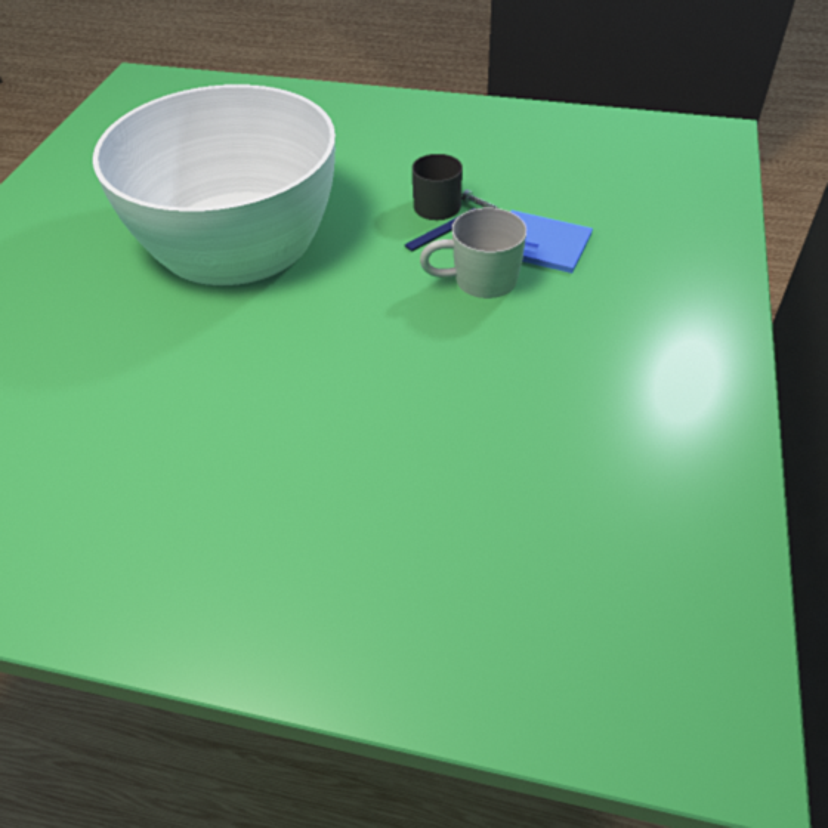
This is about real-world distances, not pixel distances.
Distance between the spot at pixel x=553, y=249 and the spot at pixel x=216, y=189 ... 16.8 in
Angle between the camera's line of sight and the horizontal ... 48°
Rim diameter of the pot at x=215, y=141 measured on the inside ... 9.8 in
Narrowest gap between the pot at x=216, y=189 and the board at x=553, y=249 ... 7.5 in
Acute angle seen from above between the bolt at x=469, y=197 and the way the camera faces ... 47°
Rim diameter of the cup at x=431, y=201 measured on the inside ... 2.2 in
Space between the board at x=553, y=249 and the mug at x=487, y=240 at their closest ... 0.4 in
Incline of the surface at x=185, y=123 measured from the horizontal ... 80°
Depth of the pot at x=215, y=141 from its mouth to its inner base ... 4.7 in
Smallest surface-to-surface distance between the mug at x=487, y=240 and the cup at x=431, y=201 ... 3.2 in
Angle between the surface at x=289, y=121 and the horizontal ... 80°
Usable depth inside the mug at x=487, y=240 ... 2.4 in
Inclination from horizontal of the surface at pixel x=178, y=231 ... 81°
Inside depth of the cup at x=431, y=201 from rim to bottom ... 2.1 in
